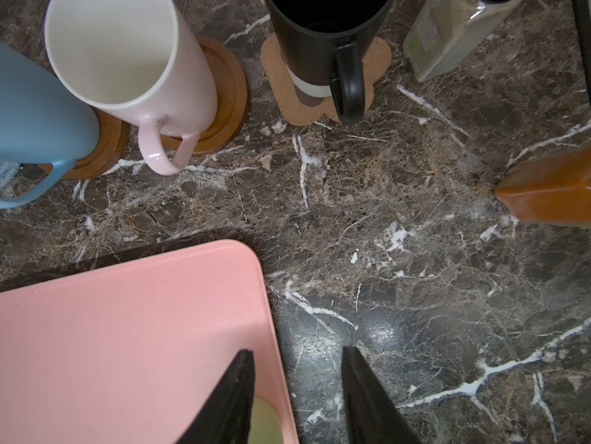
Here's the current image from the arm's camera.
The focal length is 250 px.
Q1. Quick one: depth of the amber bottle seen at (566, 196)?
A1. about 17.9cm

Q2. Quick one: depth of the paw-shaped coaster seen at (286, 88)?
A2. about 24.6cm

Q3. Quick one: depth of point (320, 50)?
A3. about 15.8cm

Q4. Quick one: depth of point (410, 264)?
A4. about 25.1cm

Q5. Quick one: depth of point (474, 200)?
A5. about 24.6cm

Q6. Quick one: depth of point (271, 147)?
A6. about 25.5cm

